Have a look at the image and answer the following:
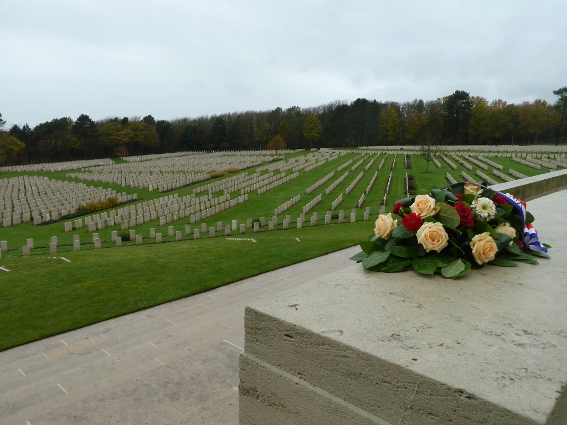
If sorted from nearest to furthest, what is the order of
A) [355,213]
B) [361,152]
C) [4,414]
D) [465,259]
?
[465,259], [4,414], [355,213], [361,152]

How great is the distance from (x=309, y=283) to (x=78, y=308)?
5.57 m

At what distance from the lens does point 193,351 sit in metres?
4.89

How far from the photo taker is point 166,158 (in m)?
74.6

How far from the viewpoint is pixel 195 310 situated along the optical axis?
6.38 meters

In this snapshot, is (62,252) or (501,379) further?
(62,252)

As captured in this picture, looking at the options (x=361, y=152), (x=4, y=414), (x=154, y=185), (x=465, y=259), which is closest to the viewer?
(x=465, y=259)

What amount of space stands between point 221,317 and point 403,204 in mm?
3916

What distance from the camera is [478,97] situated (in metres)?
79.8

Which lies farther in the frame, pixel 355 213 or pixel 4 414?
pixel 355 213

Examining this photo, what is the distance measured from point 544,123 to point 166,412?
84.9 m

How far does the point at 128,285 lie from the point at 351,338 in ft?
22.3

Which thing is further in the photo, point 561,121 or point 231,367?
point 561,121

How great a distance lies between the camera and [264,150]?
78.9 meters

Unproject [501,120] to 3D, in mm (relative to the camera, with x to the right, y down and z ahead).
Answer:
(40247, -16884, 71625)

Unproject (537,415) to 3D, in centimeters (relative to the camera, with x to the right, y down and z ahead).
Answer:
(79, 63, 120)

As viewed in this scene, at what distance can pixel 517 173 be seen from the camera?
107 feet

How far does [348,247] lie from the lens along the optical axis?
10711 millimetres

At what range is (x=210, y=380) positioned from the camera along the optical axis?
4195 mm

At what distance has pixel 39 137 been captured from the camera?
72.9 meters

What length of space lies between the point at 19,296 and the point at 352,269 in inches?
270

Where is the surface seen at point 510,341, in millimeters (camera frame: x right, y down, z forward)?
(964, 548, 1653)

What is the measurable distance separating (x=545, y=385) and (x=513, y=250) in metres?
1.74
